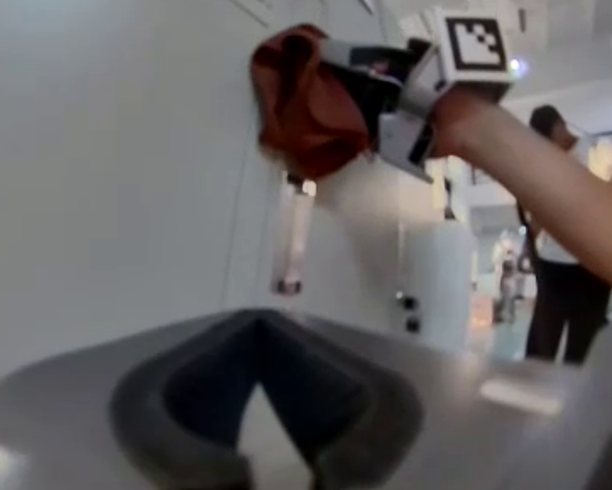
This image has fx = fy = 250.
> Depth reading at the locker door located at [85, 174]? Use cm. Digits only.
10
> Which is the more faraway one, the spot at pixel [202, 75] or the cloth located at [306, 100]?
cloth located at [306, 100]
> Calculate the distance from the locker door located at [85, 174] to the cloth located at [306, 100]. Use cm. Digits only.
17
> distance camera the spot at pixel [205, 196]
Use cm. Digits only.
16
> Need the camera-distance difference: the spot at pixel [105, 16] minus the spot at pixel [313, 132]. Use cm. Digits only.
-12
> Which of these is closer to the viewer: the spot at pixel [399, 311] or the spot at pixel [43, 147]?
spot at pixel [43, 147]
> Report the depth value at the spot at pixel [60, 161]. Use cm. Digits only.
9
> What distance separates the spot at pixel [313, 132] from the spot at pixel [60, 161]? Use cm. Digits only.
18
